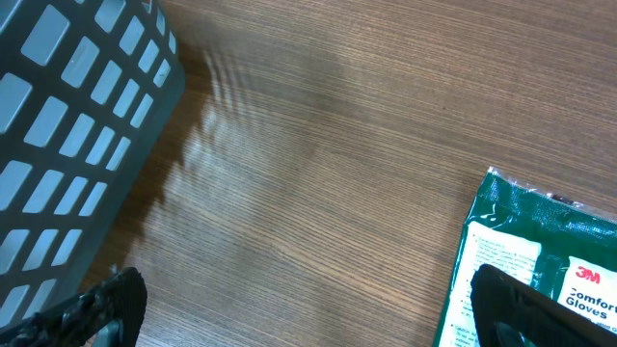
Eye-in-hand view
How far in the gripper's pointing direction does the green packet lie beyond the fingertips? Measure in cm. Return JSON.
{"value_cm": 12.0}
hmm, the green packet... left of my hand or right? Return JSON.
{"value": "right"}
